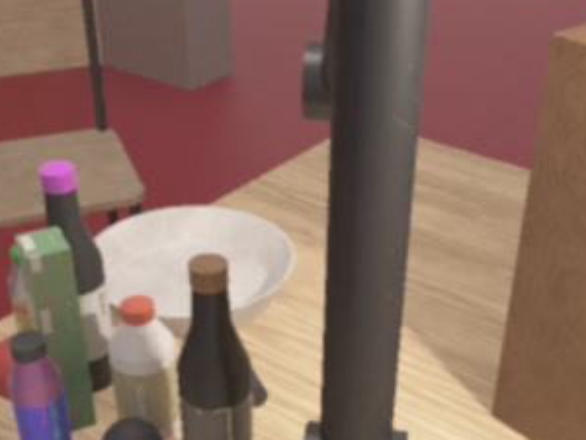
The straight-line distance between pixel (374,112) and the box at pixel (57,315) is 39.3 centimetres.
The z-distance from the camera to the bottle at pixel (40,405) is 78.0 centimetres.
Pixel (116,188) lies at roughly 223.7 centimetres from the camera.
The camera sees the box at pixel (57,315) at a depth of 80.7 centimetres.
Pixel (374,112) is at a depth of 53.8 centimetres.
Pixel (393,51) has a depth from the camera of 52.5 centimetres.
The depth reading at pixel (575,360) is 79.1 centimetres.
